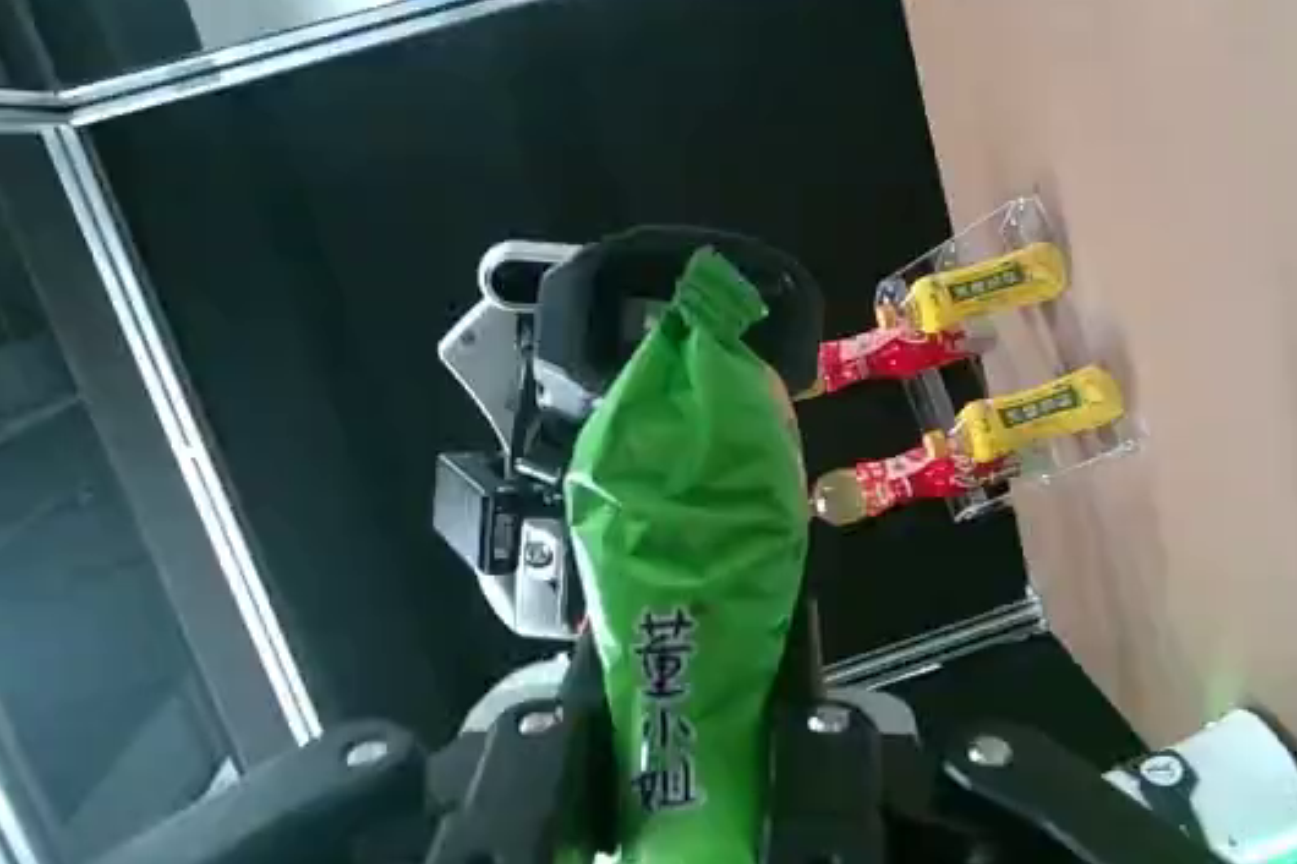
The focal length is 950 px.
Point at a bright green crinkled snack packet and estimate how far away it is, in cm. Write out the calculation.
Pixel: (686, 473)
Opposite edges: (586, 588), (804, 557)
Apparent span = √((804 - 586)² + (588 - 557)²) = 220 px
Real span ≈ 2.8 cm
Depth = focal length · real span / apparent span = 950 · 2.8 / 220 = 12.1 cm
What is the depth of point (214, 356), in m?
1.32
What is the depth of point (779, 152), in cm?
137.6
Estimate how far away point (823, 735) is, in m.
0.10
